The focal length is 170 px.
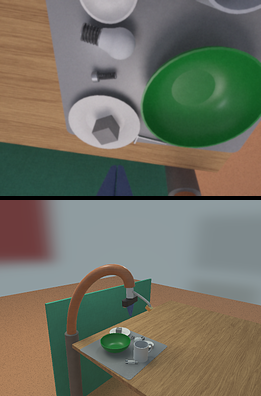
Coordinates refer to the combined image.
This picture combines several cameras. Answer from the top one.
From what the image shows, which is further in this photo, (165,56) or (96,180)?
(96,180)

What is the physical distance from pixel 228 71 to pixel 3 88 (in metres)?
0.403

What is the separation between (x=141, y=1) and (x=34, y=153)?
2.404 feet

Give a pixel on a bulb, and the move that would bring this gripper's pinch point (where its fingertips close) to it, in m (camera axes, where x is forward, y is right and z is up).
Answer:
(109,40), offset (0.088, -0.017, 0.130)

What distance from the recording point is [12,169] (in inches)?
25.43

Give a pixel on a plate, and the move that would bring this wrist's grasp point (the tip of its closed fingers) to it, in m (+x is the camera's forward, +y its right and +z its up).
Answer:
[100, 109], offset (0.200, -0.049, 0.031)

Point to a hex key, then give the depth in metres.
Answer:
(148, 139), 0.371 metres

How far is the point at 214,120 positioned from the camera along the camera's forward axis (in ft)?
1.014

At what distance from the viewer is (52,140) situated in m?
0.405

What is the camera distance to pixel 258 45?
25.1cm

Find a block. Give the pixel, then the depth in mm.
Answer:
(106,130), 314 mm

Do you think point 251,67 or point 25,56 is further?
point 25,56

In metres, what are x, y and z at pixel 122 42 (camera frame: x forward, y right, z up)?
(0.220, -0.010, 0.071)

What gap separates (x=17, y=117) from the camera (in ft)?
1.213

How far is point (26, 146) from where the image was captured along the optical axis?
2.409 feet

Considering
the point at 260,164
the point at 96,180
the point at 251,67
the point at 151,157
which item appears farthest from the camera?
the point at 260,164

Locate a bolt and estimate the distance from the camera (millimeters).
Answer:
(102, 76), 281 millimeters

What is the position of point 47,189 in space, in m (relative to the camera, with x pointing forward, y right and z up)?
(0.606, -0.294, -0.325)

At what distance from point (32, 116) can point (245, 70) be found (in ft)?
1.320

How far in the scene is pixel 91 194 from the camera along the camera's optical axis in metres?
0.613

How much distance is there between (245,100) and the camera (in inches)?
10.72

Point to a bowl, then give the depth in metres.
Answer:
(203, 97), 0.303 metres

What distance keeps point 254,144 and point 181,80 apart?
1.632 meters
